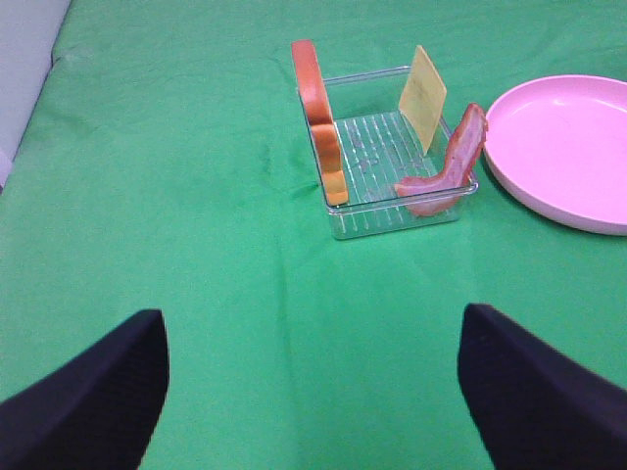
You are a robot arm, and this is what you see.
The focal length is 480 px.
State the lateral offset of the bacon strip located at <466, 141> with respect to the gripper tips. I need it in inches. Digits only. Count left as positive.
-5.5
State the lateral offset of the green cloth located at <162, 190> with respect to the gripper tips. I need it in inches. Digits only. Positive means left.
+5.9
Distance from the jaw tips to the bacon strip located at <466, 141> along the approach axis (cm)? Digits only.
31.7
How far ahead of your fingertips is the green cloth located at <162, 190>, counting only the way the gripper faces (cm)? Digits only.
38.2
